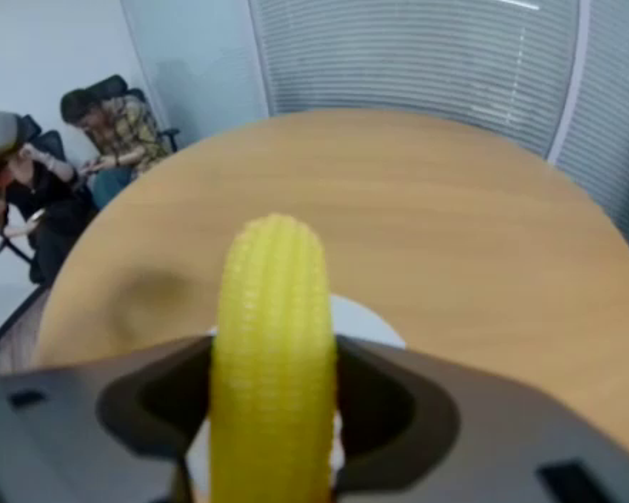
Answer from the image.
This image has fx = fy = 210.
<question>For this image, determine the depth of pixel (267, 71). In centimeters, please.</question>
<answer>70.6 centimeters</answer>
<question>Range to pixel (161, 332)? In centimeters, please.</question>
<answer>14.7 centimeters</answer>
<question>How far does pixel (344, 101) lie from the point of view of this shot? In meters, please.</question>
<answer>0.686 meters</answer>
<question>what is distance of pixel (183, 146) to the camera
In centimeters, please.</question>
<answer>133.9 centimeters</answer>
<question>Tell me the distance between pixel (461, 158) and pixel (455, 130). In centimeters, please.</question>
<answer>20.9 centimeters</answer>
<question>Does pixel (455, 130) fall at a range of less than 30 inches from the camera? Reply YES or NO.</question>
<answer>YES</answer>
